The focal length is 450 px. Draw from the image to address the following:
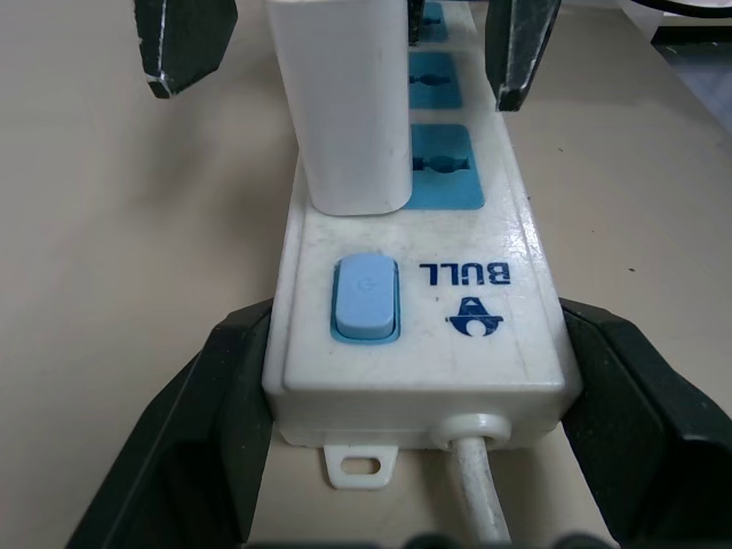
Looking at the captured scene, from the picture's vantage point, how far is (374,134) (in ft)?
0.279

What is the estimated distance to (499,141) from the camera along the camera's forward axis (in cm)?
11.9

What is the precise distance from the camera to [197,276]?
131mm

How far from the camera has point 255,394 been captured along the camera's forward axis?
0.256ft

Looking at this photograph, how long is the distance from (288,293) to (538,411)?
0.172 feet

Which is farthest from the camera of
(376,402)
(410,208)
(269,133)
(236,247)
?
(269,133)

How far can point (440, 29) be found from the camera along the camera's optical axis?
0.160 metres

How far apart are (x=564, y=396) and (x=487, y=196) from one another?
0.161 ft

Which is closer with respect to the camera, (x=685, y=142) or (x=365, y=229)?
(x=365, y=229)

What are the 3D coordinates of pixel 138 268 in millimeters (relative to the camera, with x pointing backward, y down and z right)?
(-133, -3, -68)

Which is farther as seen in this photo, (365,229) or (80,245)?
(80,245)

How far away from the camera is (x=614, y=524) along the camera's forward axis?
71 millimetres

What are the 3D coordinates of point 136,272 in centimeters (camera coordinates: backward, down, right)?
(-13.2, -0.1, -6.8)

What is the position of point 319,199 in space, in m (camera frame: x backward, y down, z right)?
(-0.099, -0.017, -0.010)

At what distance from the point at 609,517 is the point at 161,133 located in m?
0.181

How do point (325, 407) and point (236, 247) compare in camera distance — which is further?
point (236, 247)

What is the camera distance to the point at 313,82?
3.01 inches

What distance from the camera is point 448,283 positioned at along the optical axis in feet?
0.298

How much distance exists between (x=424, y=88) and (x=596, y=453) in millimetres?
108

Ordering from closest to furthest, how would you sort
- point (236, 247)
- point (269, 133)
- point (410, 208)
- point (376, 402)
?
point (376, 402) → point (410, 208) → point (236, 247) → point (269, 133)

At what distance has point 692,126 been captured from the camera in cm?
17.4

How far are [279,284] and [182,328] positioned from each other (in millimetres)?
44

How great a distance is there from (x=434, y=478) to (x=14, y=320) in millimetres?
119
